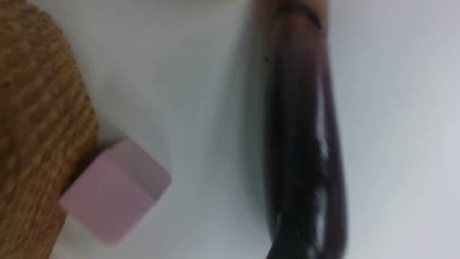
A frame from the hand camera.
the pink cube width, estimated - 0.05 meters
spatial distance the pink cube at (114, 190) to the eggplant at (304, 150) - 0.09 meters
